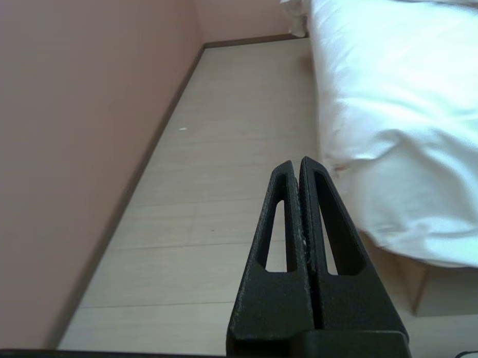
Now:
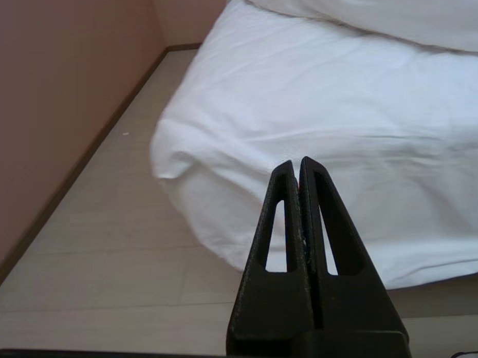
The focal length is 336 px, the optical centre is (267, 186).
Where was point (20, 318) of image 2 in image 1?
[120, 314]
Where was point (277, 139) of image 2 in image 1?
out of view
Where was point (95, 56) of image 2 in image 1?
[152, 50]
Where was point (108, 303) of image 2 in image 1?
[210, 298]
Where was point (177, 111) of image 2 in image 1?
[365, 90]
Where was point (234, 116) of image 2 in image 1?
[439, 94]
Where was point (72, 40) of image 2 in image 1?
[135, 33]
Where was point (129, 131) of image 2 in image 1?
[186, 127]
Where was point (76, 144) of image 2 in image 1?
[140, 139]
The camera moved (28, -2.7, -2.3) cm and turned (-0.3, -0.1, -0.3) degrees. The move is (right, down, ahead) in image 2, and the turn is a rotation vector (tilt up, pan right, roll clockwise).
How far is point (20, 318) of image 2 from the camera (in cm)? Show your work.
In image 1: (120, 314)
Lens distortion: small
Without the rotation = (120, 314) rotated by (0.3, 0.1, 0.3) degrees = (120, 311)
Disparity in x = 120 - 20 = 100 px
Pixels from centre = 120 - 267 = -147 px
Depth = (focal length × move right - pixels from centre × move ahead) / disparity = (336 × 28 - (-147) × (-2.3)) / 100 = (9408 - 338.1) / 100 = 9069.9 / 100 = 90.7 cm
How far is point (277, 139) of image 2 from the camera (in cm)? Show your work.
In image 1: out of view, so can't triangulate
Estimated depth ≈ 45.4 cm
